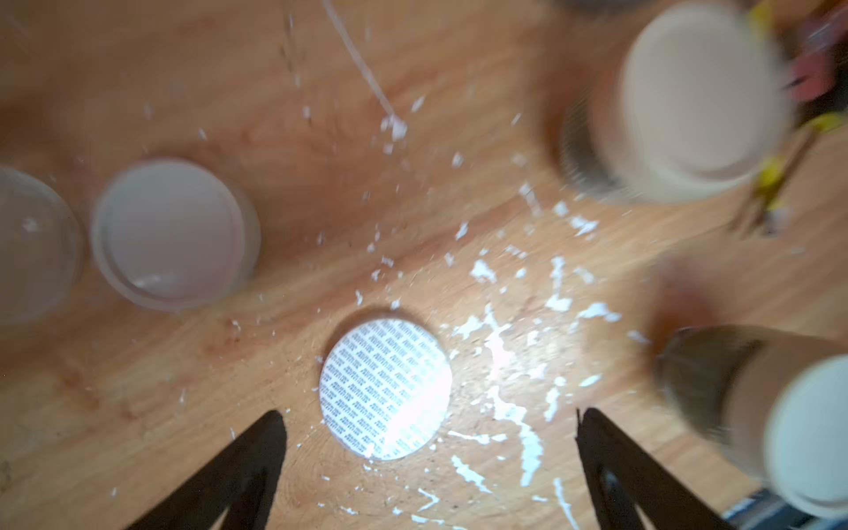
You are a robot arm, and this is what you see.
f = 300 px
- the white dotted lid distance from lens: 7.5 inches
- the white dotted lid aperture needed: 3.3 inches
